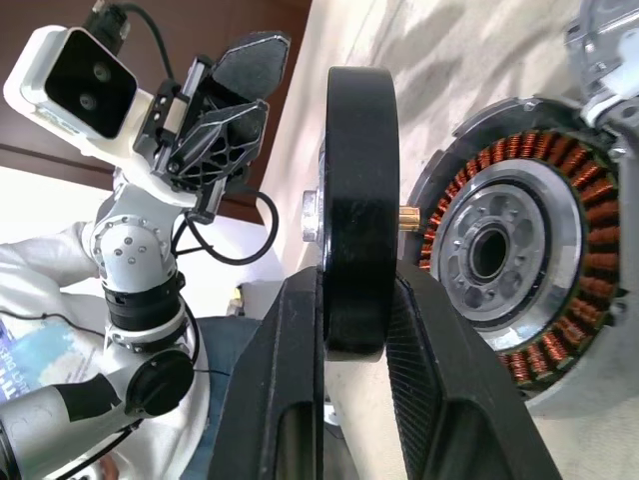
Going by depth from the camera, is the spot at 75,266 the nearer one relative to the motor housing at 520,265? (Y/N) N.
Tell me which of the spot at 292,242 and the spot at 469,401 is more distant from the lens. That's the spot at 292,242.
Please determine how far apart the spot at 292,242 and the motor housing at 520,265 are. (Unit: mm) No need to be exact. approx 311 mm
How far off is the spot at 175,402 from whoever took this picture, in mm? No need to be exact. Somewhere near 342 mm.
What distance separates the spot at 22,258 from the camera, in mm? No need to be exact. It's roughly 861 mm from the lens.
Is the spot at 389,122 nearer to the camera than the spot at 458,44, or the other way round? Should be the spot at 389,122.
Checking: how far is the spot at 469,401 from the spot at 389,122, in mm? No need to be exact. roughly 57 mm
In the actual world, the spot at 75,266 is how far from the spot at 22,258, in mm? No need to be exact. roughly 109 mm
